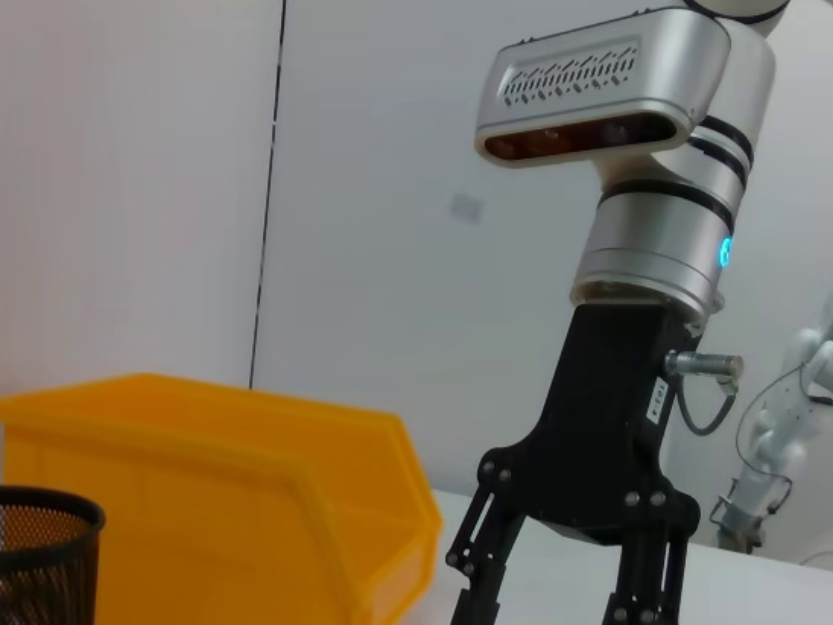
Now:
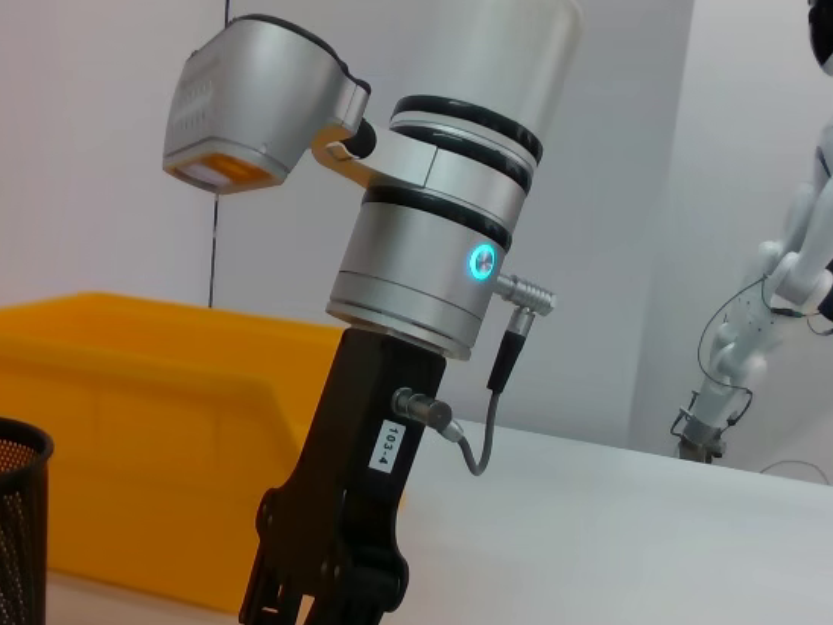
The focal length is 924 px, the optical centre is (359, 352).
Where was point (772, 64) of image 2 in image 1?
[806, 156]
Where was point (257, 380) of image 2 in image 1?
[293, 460]
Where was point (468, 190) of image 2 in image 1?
moved
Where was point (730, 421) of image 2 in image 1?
[770, 510]
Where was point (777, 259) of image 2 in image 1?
[815, 347]
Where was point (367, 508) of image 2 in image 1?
moved
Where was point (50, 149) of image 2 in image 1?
[108, 239]
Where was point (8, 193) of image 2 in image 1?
[67, 280]
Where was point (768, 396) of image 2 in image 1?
[809, 485]
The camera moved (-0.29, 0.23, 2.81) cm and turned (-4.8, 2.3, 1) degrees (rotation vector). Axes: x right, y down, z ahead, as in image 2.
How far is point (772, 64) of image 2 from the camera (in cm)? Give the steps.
In image 1: (806, 156)
Lens distortion: small
Without the rotation = (806, 156) rotated by (4.8, -2.3, -1) degrees = (766, 70)
Disparity in x = 766 − 772 = -6 px, too small to triangulate
Depth by eye ≈ 200.8 cm
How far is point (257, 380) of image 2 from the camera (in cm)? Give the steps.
In image 1: (293, 460)
Lens distortion: small
Without the rotation = (293, 460) rotated by (4.8, -2.3, -1) degrees = (257, 384)
Disparity in y = 384 − 380 = 4 px, too small to triangulate
Depth by eye ≈ 39.4 cm
